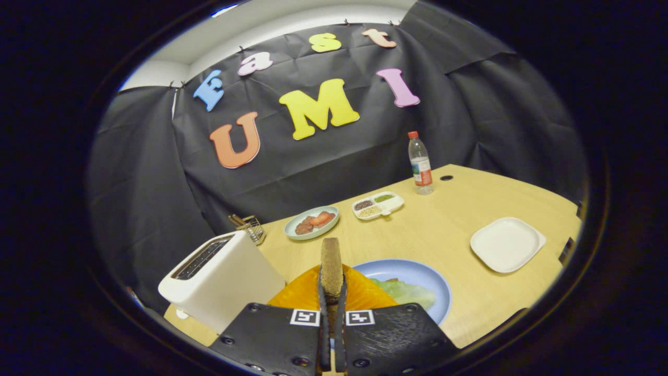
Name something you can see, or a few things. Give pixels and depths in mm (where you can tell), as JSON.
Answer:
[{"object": "white divided dish", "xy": [378, 204], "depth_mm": 554}, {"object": "clear bottle", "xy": [420, 164]}, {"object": "bread slice", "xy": [331, 266], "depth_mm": 115}, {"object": "wooden table", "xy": [459, 209], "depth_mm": 362}]

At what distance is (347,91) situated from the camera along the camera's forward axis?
29.54 inches

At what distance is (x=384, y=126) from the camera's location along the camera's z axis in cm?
79.5

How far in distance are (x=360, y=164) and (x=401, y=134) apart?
11.73 inches

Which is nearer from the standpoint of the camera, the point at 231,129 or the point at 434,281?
the point at 434,281

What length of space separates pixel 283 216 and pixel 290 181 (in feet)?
0.758

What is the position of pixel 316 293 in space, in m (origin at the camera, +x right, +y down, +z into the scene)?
(-0.015, 0.076, 0.089)

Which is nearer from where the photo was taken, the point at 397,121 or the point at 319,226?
the point at 319,226

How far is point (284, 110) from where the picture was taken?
2.512 feet

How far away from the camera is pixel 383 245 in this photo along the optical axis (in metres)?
0.348

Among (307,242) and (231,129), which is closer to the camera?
(307,242)

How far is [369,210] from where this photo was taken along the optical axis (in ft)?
1.745

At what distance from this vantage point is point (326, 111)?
2.548 ft

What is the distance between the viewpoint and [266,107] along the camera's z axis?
2.477ft

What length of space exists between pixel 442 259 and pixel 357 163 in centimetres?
68.4

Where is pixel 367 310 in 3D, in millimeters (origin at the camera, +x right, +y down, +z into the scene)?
(15, 69, 62)

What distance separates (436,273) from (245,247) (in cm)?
29.2

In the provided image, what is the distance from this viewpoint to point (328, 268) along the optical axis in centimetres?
11.3
